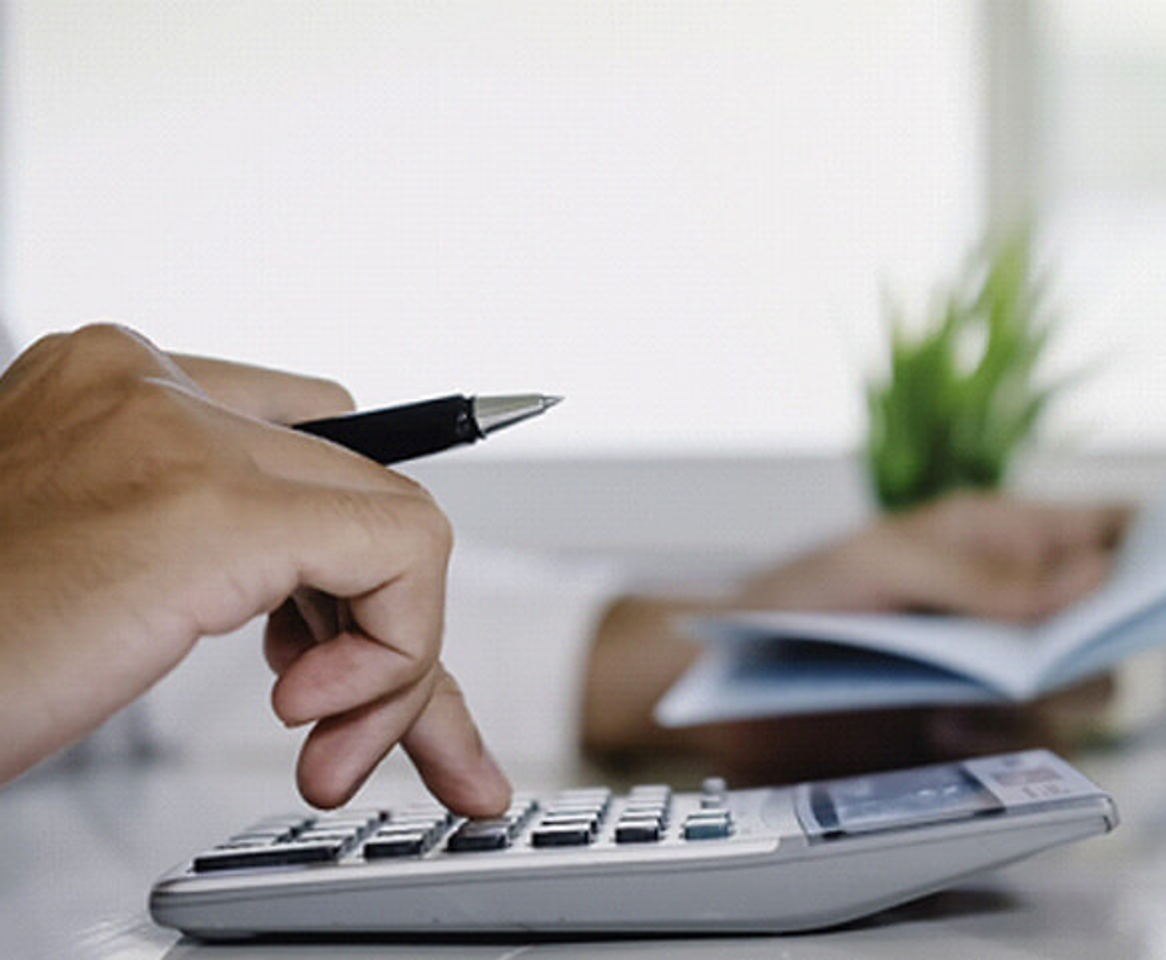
camera to the black pen at (x=426, y=424) distance pls
Answer: about 427 millimetres
From the camera, how far is the dark calculator key at (x=268, y=857)?
Answer: about 418 millimetres
What distance is there between the dark calculator key at (x=268, y=857) and the black pen at (x=426, y=424)?
Answer: about 89 millimetres
What depth does the camera see the calculator at (x=637, y=855) at?
Answer: about 407 millimetres
Between pixel (x=184, y=432) and the calculator keypad at (x=478, y=837), how far is it?
Answer: about 99 millimetres
camera to the calculator keypad distance pls
Answer: about 420 millimetres
